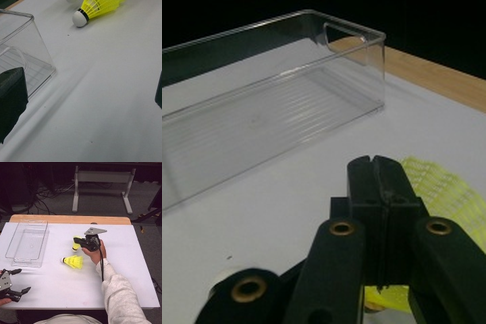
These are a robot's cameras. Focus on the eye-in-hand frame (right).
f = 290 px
**Question:** Next, the distance between the bin at x=228, y=101 and the spot at pixel x=305, y=216. (Unit: centimeters)
**Answer:** 10.3 centimeters

**Question:** From where the camera is, is the spot at pixel x=396, y=104 the more distant one compared to the bin at x=228, y=101?
**Answer:** yep

**Question:** How far back from the lens is the spot at pixel x=166, y=205 (centimeters)?
**Answer:** 25.1 centimeters

**Question:** Tell me how far into the scene the spot at pixel x=305, y=216 sits, measured from the camera. (Unit: centimeters)
**Answer:** 22.2 centimeters

**Question:** Work out how far the spot at pixel x=165, y=253 is from the camera's viewpoint. (Unit: centimeters)
**Answer:** 21.8 centimeters

**Question:** how far away is the spot at pixel x=169, y=301 from the camera in this shot
(Unit: centimeters)
**Answer:** 18.9 centimeters

**Question:** Which lies at the greater depth: the spot at pixel x=236, y=16 or the spot at pixel x=227, y=131?
**Answer:** the spot at pixel x=236, y=16

**Question:** Estimate, in the real 3D scene, the distance from the spot at pixel x=166, y=205 to the spot at pixel x=169, y=301. (Unit: centimeters)
**Answer:** 8.7 centimeters

